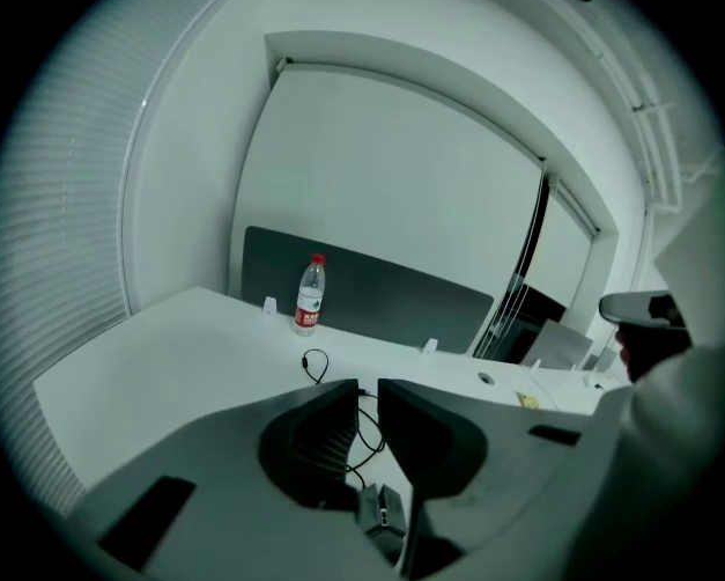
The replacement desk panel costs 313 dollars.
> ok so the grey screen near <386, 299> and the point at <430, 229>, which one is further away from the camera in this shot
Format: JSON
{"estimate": "point at <430, 229>"}
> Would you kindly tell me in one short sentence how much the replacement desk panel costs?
The replacement desk panel costs 313 dollars.
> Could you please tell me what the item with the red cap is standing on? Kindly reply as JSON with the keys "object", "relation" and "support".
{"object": "bottle", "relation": "on", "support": "white desk"}
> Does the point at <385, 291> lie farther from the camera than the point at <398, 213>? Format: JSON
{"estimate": false}
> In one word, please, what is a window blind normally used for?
Shading
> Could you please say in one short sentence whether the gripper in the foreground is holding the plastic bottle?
No, the gripper is not holding the bottle.
